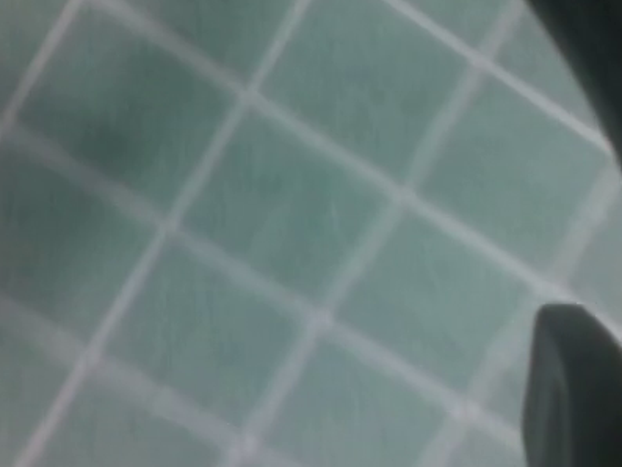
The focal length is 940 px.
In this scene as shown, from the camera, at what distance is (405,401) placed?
10.50 inches

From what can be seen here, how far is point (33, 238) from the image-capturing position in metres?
0.248

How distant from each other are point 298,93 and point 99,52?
0.053 m

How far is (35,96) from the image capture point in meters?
0.243

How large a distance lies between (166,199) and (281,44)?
0.168ft

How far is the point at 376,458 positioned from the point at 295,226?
0.228 feet

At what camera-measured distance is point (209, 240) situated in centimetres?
25.4

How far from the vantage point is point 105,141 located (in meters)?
0.247

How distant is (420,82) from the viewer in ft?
0.835

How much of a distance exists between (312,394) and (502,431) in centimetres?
5.5

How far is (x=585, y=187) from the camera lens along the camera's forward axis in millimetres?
265

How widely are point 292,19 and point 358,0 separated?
0.72 inches

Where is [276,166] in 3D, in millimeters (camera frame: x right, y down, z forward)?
(-9, -18, 253)

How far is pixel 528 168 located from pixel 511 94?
2.1cm

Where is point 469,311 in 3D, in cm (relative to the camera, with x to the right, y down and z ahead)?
(4.4, 2.2, 26.5)

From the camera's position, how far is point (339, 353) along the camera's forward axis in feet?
0.861

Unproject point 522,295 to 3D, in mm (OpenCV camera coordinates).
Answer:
(59, 17, 267)

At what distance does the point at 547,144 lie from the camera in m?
0.261
